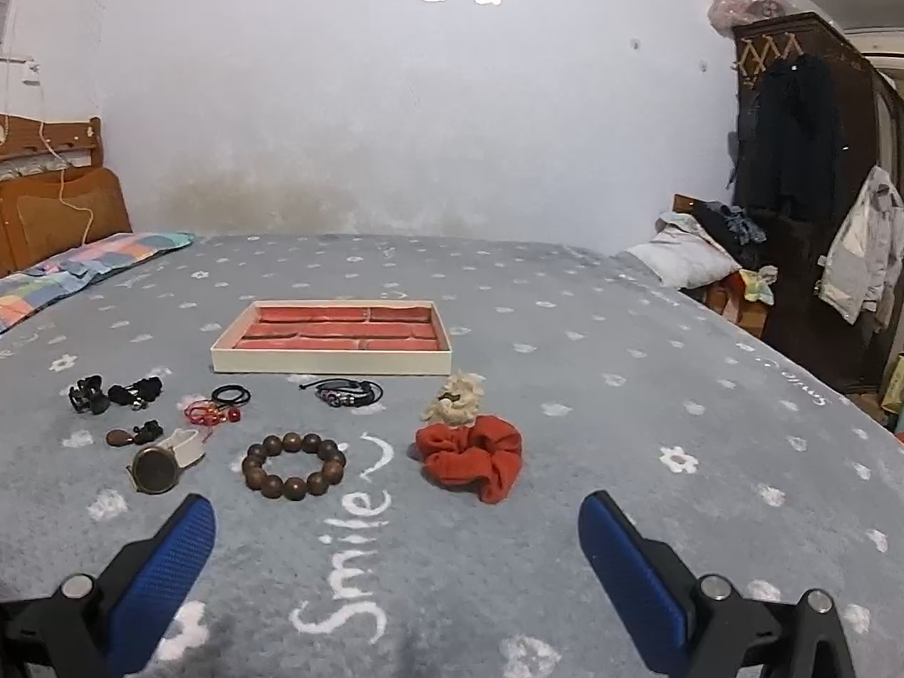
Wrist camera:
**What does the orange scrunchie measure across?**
around 9.5 centimeters

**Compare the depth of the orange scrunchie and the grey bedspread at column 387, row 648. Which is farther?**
the orange scrunchie

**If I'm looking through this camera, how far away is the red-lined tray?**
around 70.3 centimeters

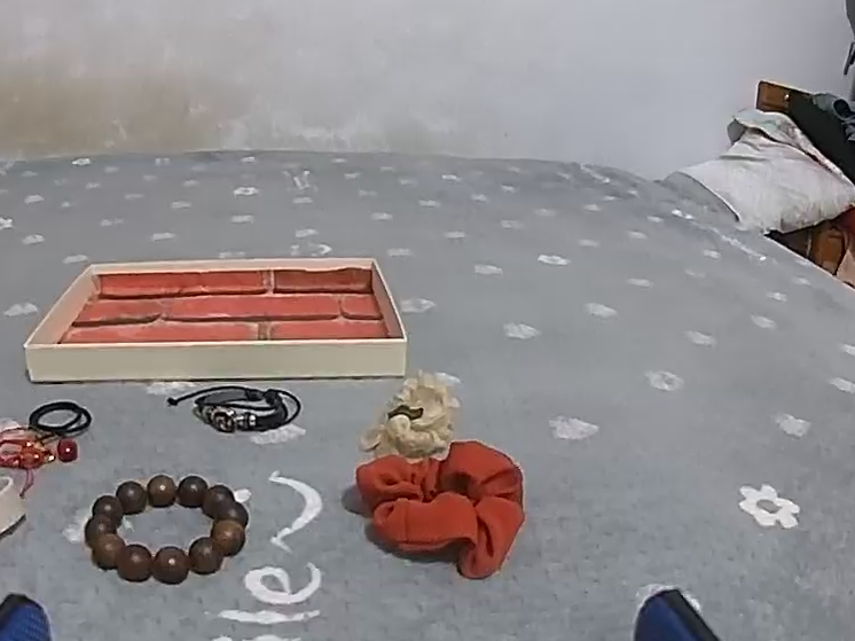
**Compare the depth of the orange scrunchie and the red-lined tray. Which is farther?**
the red-lined tray

